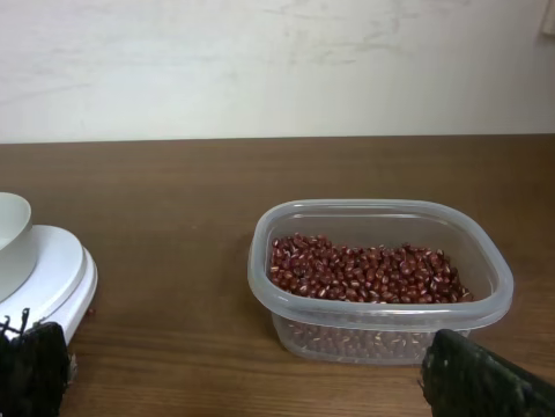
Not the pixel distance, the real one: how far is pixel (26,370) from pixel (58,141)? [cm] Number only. 65.3
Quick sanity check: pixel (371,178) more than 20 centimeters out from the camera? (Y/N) Y
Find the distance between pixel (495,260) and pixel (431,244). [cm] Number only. 5.8
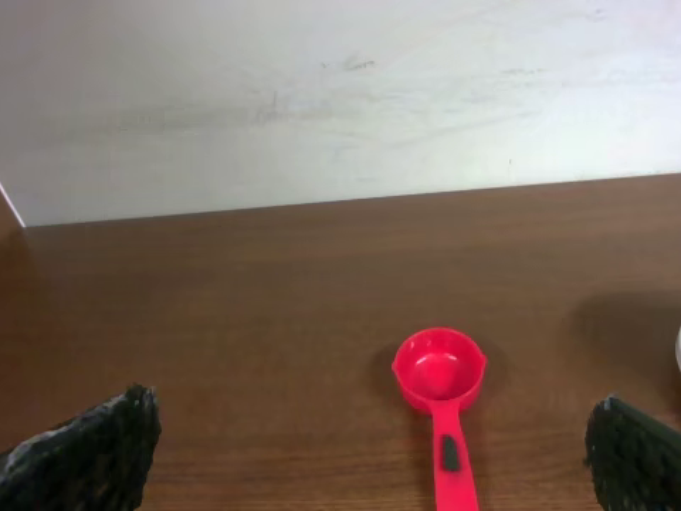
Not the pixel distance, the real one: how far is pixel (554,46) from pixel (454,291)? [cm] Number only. 32.5
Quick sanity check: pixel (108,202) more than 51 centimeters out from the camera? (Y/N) Y
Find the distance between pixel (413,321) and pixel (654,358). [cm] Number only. 17.9
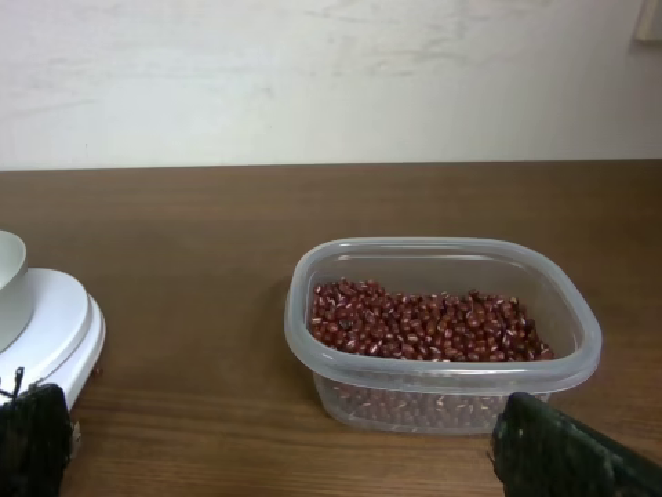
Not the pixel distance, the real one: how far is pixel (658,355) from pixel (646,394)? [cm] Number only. 4.1
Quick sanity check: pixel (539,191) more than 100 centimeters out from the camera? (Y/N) N
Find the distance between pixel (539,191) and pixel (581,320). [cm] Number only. 32.4
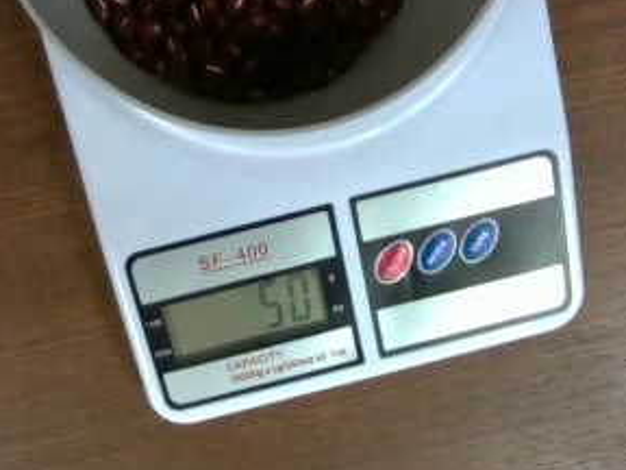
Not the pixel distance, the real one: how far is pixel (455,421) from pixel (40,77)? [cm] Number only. 19.0
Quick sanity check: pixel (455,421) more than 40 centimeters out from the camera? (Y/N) N
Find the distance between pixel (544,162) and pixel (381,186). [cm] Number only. 5.4
